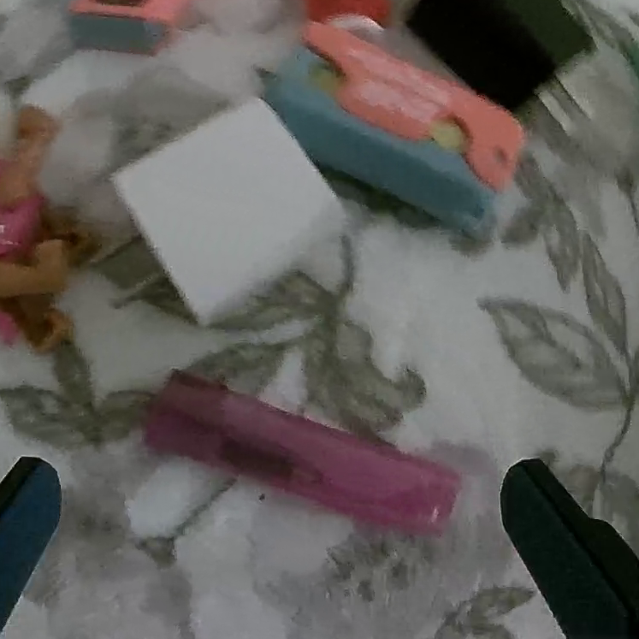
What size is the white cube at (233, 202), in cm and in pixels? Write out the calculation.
Actual size ≈ 4.1 cm
Opposite edges: (154, 254), (305, 156)
Size in the image = √((305 - 154)² + (254 - 156)²) = 180 px
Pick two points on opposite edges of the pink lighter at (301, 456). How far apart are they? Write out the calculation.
Actual size ≈ 1.8 cm
Opposite edges: (289, 492), (313, 422)
Size in the image = √((313 - 289)² + (492 - 422)²) = 74 px
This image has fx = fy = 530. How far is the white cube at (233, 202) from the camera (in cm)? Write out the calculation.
Depth = focal length × actual size / size in the image = 530 × 4.1 / 180 = 12.1 cm
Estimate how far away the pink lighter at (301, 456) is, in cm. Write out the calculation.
Depth = focal length × actual size / size in the image = 530 × 1.8 / 74 = 12.9 cm
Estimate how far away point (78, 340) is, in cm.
13.2
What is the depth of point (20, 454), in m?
0.125
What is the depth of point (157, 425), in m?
0.121
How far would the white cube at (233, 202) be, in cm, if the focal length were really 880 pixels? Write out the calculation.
Depth = focal length × actual size / size in the image = 880 × 4.1 / 180 = 20.0 cm
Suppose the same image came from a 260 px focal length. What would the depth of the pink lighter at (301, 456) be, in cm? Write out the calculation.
Depth = focal length × actual size / size in the image = 260 × 1.8 / 74 = 6.3 cm
